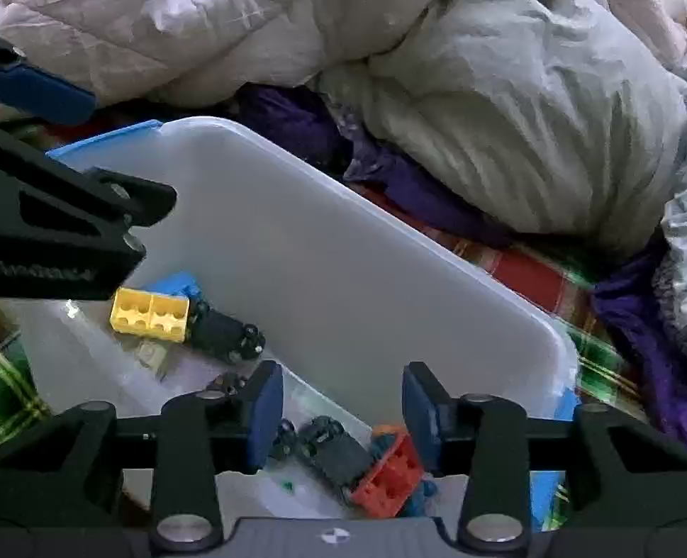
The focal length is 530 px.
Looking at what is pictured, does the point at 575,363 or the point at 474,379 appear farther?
the point at 474,379

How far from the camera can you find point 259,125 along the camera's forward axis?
1.782ft

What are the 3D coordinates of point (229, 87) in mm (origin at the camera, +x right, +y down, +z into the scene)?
(-122, -202, 526)

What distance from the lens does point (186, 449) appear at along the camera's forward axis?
0.253ft

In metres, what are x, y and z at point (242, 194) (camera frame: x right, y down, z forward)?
(-0.065, -0.053, 0.329)

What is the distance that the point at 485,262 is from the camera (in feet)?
1.751

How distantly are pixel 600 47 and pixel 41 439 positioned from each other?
20.93 inches

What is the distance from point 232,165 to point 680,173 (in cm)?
44.8

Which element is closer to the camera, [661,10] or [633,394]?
[633,394]

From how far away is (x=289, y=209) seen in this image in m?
0.317

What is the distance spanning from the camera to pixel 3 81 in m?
0.147

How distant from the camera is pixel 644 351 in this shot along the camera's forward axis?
45.7 cm

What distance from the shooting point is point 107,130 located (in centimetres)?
52.6

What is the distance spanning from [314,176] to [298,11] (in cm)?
27.7

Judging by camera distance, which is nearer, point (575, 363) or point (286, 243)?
point (575, 363)

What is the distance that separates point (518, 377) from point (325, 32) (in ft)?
1.336

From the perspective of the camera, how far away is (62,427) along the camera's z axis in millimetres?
80

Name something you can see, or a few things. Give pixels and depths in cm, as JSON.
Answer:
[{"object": "dark toy car", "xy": [226, 330], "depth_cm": 34.9}, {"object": "red brick", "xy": [386, 483], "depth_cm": 28.4}]
